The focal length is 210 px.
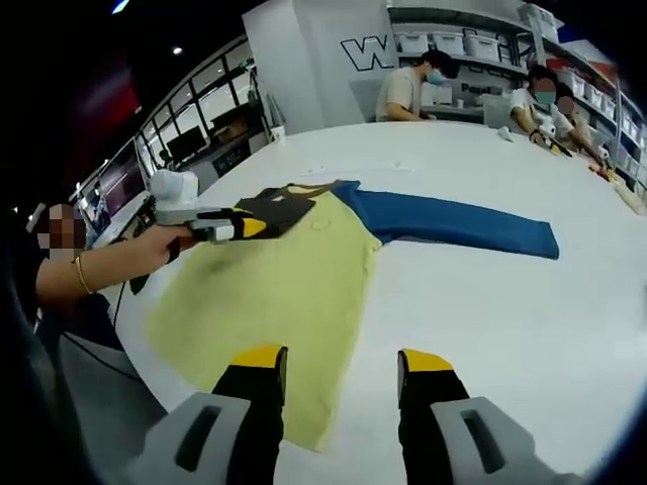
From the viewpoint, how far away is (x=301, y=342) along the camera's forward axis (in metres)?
0.210

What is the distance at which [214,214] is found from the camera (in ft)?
1.012

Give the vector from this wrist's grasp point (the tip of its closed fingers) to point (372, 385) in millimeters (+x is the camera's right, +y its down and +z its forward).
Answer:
(22, 63, 37)

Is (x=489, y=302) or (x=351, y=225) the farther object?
(x=351, y=225)

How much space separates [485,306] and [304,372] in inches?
7.95

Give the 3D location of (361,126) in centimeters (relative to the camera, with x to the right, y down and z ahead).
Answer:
(12.3, -60.0, 87.4)

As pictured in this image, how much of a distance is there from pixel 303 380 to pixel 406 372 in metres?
0.134

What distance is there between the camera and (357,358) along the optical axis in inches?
7.35

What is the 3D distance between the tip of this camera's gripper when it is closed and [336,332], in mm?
87

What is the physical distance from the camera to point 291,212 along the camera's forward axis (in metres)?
0.393

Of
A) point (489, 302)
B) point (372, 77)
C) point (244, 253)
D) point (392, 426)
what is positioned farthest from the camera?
point (372, 77)

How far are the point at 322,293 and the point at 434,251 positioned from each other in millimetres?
153

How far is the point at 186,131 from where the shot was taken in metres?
2.008

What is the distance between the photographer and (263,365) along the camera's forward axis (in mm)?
81

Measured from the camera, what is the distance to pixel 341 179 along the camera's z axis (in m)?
0.465

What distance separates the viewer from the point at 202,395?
5.2cm

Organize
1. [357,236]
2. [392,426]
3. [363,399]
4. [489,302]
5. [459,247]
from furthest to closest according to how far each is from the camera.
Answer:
[357,236] → [459,247] → [489,302] → [363,399] → [392,426]

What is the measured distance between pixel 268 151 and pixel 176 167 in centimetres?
234.3

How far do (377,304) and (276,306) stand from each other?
4.74 inches

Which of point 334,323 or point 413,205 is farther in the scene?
point 413,205

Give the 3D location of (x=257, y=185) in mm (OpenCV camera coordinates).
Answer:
(-227, -201, 573)

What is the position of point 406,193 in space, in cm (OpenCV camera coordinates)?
(13.3, -11.3, 37.0)

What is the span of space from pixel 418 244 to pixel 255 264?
0.790ft

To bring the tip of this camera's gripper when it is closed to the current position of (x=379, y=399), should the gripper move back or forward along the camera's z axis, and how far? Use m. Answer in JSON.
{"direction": "forward", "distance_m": 0.025}

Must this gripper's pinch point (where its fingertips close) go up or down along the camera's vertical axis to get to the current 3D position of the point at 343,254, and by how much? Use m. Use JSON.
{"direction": "up", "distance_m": 0.055}

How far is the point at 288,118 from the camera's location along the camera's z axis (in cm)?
224.2

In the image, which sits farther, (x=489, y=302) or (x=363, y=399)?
(x=489, y=302)
